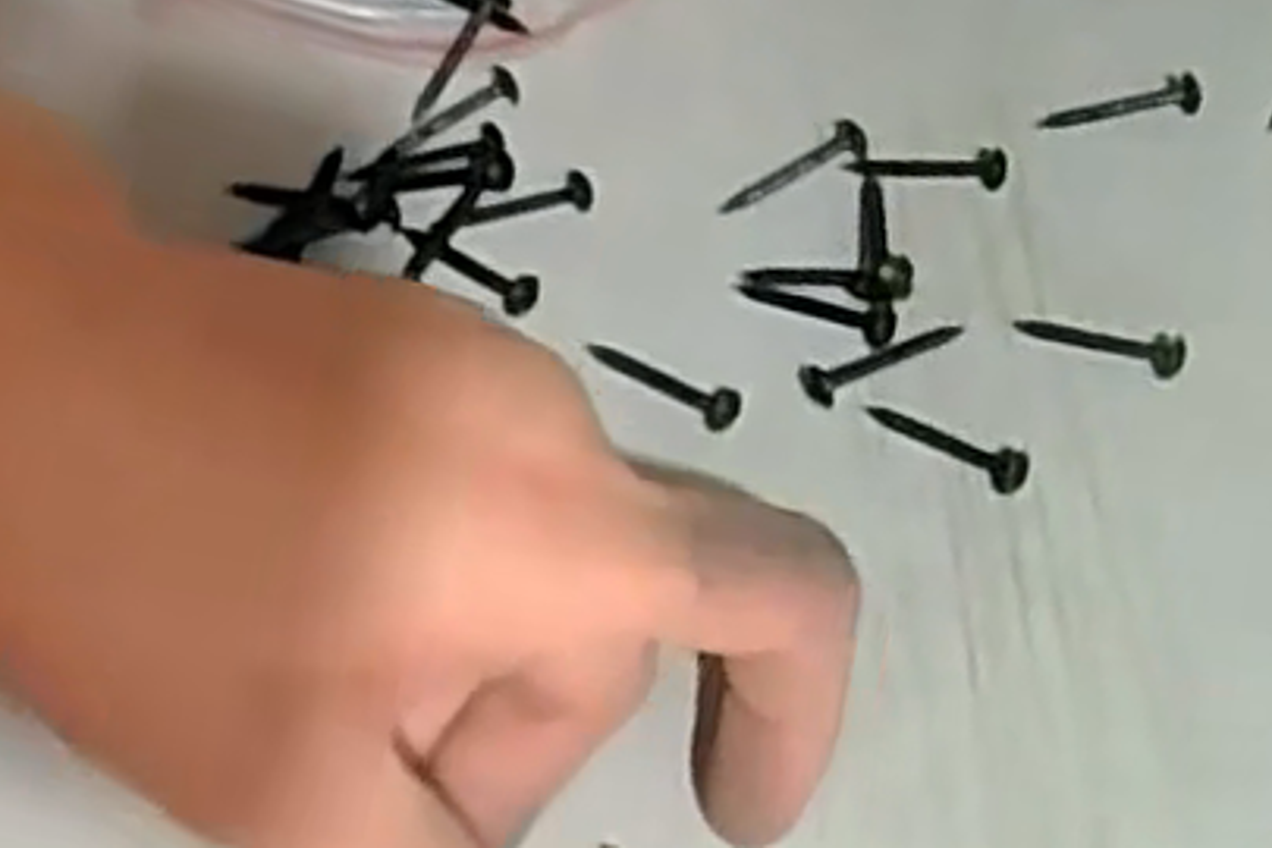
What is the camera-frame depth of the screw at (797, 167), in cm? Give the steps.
Opposite edges: (718, 206), (867, 140)
Real span parallel to the image plane ≈ 3.0 cm
Span in pixels = √((867 − 718)² + (206 − 140)²) = 163 px
Focal length ≈ 1960 px
Depth = focal length × real span / span in pixels = 1960 × 3.0 / 163 = 36.1 cm
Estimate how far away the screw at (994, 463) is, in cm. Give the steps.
Opposite edges: (865, 412), (1029, 463)
Real span parallel to the image plane ≈ 3.0 cm
Span in pixels = √((1029 − 865)² + (463 − 412)²) = 172 px
Depth = focal length × real span / span in pixels = 1960 × 3.0 / 172 = 34.2 cm
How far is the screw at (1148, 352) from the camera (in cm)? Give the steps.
Opposite edges: (1013, 326), (1188, 346)
Real span parallel to the image plane ≈ 3.1 cm
Span in pixels = √((1188 − 1013)² + (346 − 326)²) = 176 px
Depth = focal length × real span / span in pixels = 1960 × 3.1 / 176 = 34.5 cm
